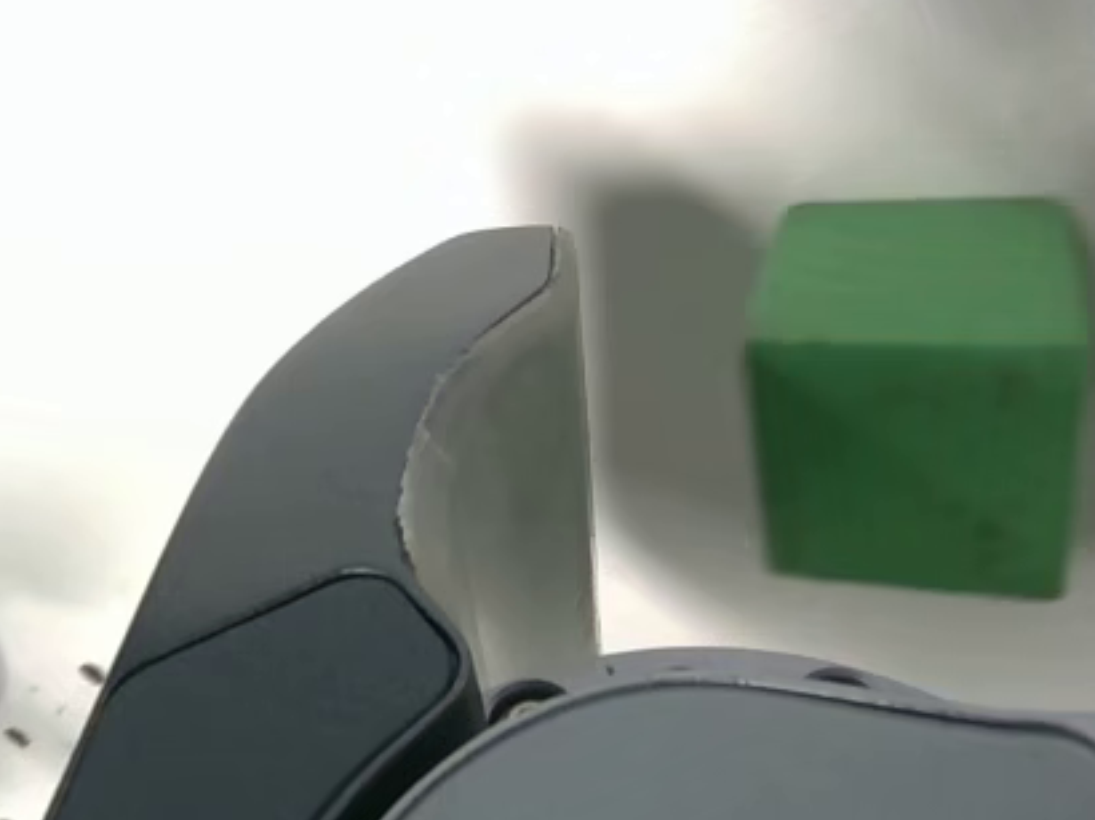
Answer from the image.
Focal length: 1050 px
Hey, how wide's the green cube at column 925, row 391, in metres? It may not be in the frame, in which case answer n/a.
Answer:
About 0.040m
